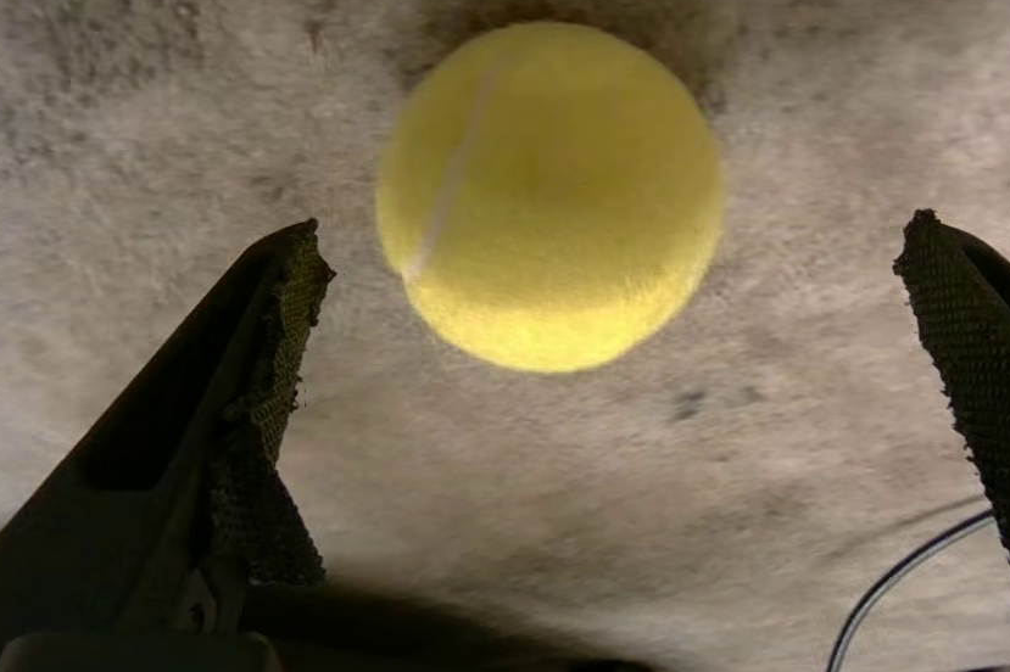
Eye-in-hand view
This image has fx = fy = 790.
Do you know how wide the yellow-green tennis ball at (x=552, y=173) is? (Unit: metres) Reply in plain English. The real-world width of the yellow-green tennis ball at (x=552, y=173) is close to 0.060 metres.
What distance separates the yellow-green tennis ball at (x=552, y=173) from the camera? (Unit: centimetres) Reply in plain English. The yellow-green tennis ball at (x=552, y=173) appears at a camera distance of 12.7 centimetres.
